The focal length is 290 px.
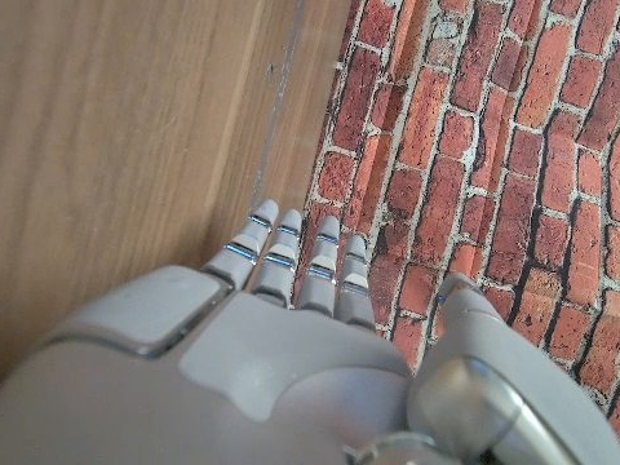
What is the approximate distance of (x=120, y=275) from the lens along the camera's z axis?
0.137 metres

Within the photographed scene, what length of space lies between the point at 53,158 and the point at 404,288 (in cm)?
51.8

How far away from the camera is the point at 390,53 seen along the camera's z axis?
0.551 m

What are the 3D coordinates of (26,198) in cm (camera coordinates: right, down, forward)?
(-8.3, -0.9, 9.4)

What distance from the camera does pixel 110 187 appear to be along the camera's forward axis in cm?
12.2

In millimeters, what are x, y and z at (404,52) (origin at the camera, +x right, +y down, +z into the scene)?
(185, -319, 545)

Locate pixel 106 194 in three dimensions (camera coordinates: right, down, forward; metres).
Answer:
(-0.078, -0.013, 0.121)

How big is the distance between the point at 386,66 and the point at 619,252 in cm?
53.4

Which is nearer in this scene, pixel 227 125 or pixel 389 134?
pixel 227 125

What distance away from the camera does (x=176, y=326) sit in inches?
2.60

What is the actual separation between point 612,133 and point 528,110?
0.562 feet

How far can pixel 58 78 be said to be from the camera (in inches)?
3.78

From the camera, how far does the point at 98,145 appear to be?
113 millimetres

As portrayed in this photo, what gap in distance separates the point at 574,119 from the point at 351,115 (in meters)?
0.431

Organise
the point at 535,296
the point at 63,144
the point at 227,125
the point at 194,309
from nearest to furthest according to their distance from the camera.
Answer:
1. the point at 194,309
2. the point at 63,144
3. the point at 227,125
4. the point at 535,296

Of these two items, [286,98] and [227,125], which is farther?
[286,98]

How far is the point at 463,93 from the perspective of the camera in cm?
52.9

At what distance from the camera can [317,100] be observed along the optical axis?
0.454 m

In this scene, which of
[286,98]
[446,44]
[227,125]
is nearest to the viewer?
[227,125]

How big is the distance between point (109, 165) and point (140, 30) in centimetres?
4.9

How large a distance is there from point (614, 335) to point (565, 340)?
8.0 cm

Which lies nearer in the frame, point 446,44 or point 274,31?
point 274,31

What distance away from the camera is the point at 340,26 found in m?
0.510
